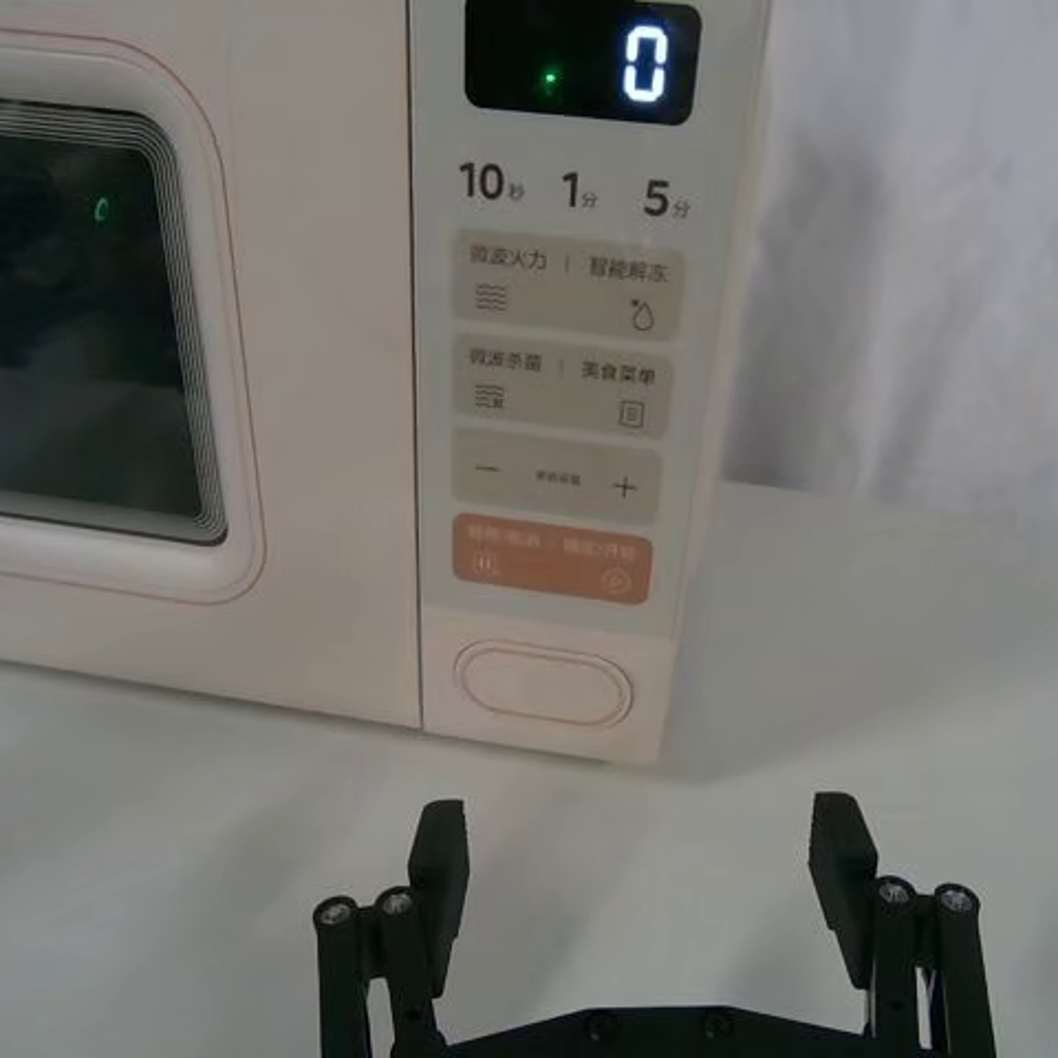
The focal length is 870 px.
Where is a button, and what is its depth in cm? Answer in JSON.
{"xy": [519, 682], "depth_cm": 27.8}
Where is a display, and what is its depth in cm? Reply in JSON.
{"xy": [616, 60], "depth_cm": 19.3}
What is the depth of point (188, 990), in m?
0.22
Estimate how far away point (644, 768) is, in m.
0.31
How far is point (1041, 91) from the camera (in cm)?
48.9
